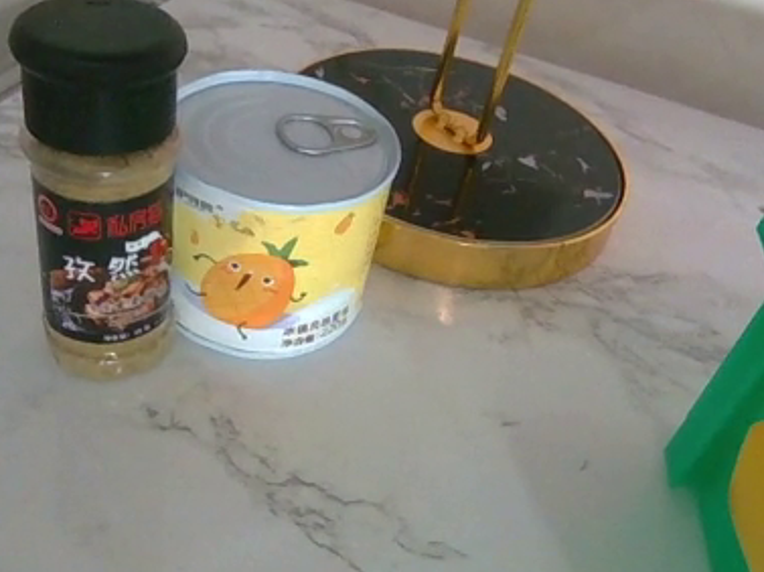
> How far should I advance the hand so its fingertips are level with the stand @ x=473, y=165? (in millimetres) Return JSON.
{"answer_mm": 226}
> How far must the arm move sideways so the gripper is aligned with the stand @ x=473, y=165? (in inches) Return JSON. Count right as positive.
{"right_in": 2}
